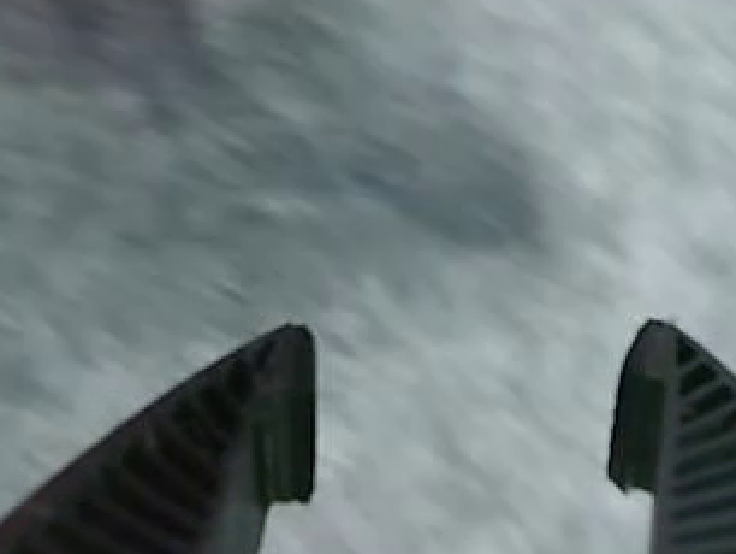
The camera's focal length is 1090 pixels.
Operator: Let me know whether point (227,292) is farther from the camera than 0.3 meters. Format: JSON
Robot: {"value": false}
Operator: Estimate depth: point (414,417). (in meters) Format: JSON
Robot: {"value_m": 0.158}
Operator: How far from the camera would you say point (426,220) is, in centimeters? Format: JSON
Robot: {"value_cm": 15.4}
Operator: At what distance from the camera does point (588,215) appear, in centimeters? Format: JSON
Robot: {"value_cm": 15.1}
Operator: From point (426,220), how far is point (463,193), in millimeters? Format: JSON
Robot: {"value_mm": 6}
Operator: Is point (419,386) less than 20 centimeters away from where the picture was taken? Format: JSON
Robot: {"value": true}
